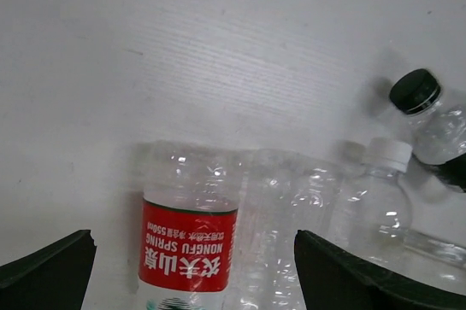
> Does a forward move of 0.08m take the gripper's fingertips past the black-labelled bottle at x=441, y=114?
No.
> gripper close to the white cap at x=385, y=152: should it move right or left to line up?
Right.
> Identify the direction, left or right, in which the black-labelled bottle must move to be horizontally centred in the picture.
Left.
